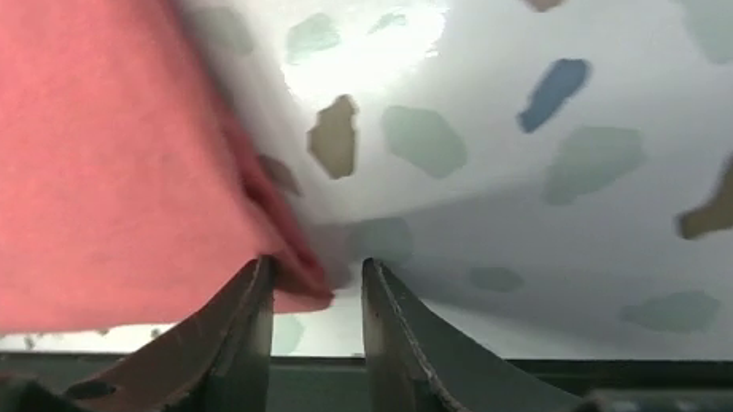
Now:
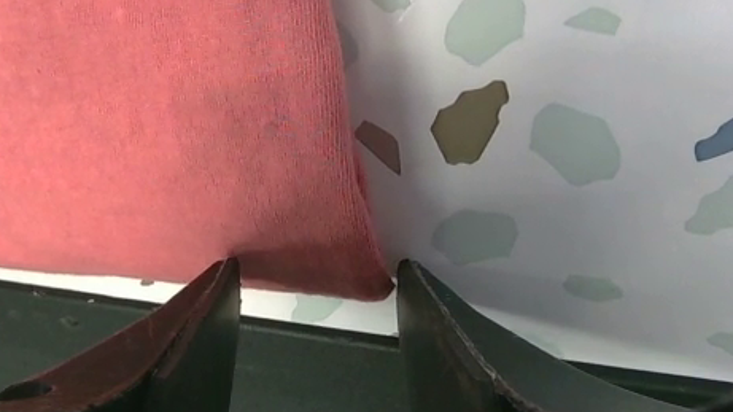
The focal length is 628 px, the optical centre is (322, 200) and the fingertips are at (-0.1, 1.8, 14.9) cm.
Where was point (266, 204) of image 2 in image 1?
[188, 229]
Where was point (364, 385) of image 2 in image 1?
[351, 410]
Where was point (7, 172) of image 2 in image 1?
[14, 242]
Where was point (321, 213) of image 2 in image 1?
[229, 229]
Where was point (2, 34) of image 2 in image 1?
out of view
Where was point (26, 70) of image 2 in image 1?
[3, 153]
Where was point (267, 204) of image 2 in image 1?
[189, 228]
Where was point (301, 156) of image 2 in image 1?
[194, 180]
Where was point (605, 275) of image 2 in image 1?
[501, 264]
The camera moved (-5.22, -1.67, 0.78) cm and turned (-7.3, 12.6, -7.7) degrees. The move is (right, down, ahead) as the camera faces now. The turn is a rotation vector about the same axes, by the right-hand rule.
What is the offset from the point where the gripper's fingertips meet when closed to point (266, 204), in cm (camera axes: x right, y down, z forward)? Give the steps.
Match in image 1: (188, 229)
Lens distortion: small
Without the rotation = (188, 229) rotated by (7.3, -12.6, 7.7) degrees = (36, 118)
Disparity in x = 36 − 266 = -230 px
Pixels from centre = 36 − 322 = -286 px
Depth = (focal length × move right − pixels from centre × move ahead) / disparity = (628 × (-5.22) − (-286) × 0.78) / (-230) = (-3278.16 − (-223.08)) / (-230) = -3055.08 / (-230) = 13.3 cm
Right of the camera = (x − centre x) × depth / focal length = (266 − 322) × 13.3 / 628 = -1.2 cm
Down from the camera = (y − centre y) × depth / focal length = (204 − 200) × 13.3 / 628 = 0.1 cm
From the fingertips = (right, down, depth) − fingertips = (-1.2, 0.1, 13.3) − (-0.1, 1.8, 14.9) = (-1.1, -1.7, -1.6) cm
Between the fingers? no
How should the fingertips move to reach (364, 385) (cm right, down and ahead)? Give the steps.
Match in image 1: (351, 410)
Lens distortion: small
Without the rotation = (351, 410) rotated by (7.3, -12.6, 7.7) degrees = (190, 320)
Disparity in x = 190 − 364 = -174 px
Pixels from centre = 190 − 322 = -132 px
Depth = (focal length × move right − pixels from centre × move ahead) / disparity = (628 × (-5.22) − (-132) × 0.78) / (-174) = (-3278.16 − (-102.96)) / (-174) = -3175.2 / (-174) = 18.2 cm
Right of the camera = (x − centre x) × depth / focal length = (364 − 322) × 18.2 / 628 = 1.2 cm
Down from the camera = (y − centre y) × depth / focal length = (385 − 200) × 18.2 / 628 = 5.4 cm
From the fingertips = (right, down, depth) − fingertips = (1.2, 5.4, 18.2) − (-0.1, 1.8, 14.9) = (1.3, 3.6, 3.3) cm
Between the fingers? no
